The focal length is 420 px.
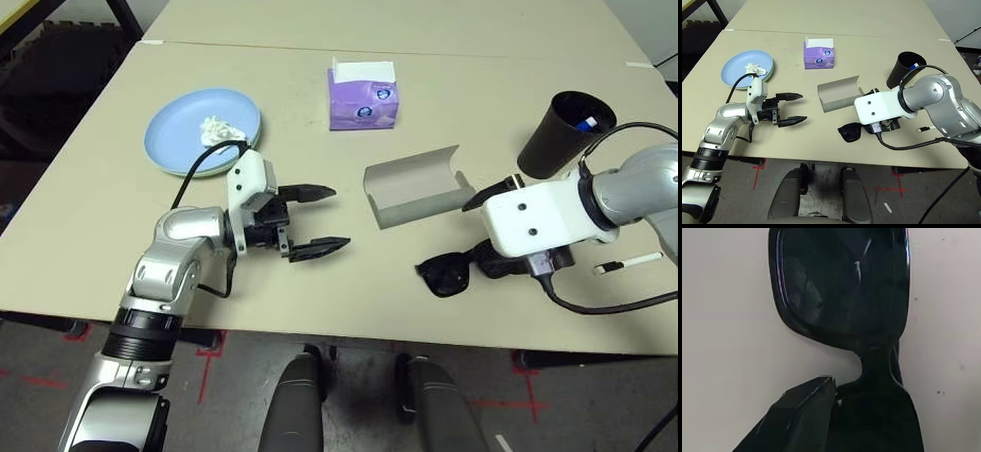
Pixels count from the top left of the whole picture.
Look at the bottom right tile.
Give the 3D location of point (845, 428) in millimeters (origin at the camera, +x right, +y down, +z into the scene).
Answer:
(6, 36, 170)

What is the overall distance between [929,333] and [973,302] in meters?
0.023

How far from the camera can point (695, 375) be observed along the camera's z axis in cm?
16.7

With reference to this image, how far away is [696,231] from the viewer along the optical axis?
0.520 feet

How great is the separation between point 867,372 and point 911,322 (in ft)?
0.094

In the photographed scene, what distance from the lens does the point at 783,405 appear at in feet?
0.340

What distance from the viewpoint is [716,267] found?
161 mm

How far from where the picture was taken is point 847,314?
159 millimetres

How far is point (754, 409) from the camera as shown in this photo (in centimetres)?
17.2

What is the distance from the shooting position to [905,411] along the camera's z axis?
168mm

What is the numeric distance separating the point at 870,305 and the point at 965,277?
4.6 cm

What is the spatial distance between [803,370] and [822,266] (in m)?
0.042

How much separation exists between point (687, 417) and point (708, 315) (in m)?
0.040

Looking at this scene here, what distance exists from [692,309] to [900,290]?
0.075 meters

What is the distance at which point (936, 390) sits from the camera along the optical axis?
0.588 ft

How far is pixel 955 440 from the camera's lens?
0.605 feet

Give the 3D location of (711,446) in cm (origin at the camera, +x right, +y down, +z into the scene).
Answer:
(-4.6, 4.2, 17.2)

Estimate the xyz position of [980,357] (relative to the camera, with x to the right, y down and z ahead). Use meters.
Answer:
(0.065, 0.007, 0.179)
